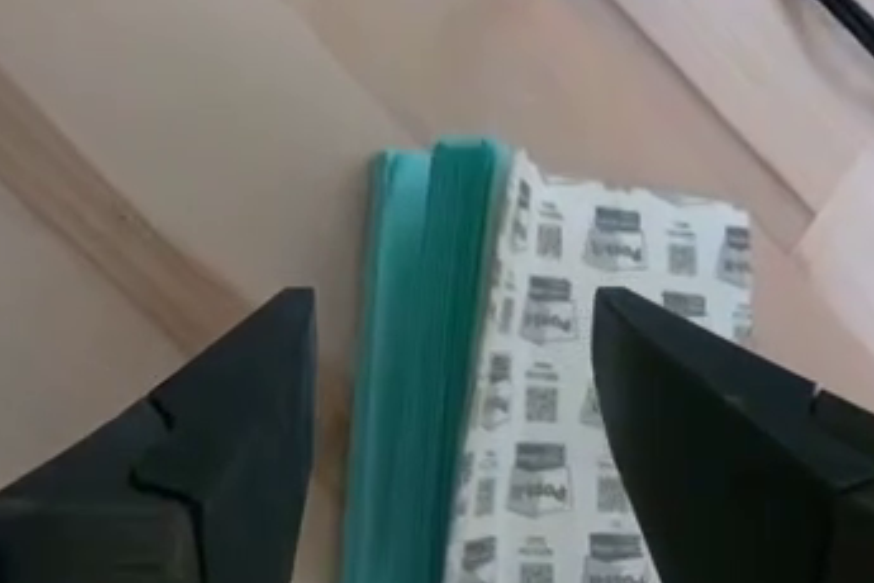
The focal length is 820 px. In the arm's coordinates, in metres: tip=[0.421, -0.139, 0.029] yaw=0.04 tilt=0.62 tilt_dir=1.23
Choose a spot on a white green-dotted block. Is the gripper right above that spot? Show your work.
White green-dotted block: pixel (566, 361)
Going straight down, the gripper lands at: (423, 323)
Error right in the picture ~ 0.029 m
Error up in the picture ~ -0.006 m
Picture right, in the arm's axes = (cos(yaw), sin(yaw)) = (cos(0.04), sin(0.04)) = (0.999, 0.040)
Picture up, in the arm's axes = (-sin(yaw), cos(yaw)) = (-0.040, 0.999)
Move = error right * picture right + error up * picture up = 0.029 * (0.999, 0.040) + (-0.006) * (-0.040, 0.999) = (0.029, -0.005) m
Goal = tip + move = (0.421, -0.139) + (0.029, -0.005) = (0.450, -0.144) m
Distance to move = sqrt(0.029**2 + (-0.005)**2) = 0.029 m
Lined up (within 0.02 m)? 0.029 >= 0.02, so no
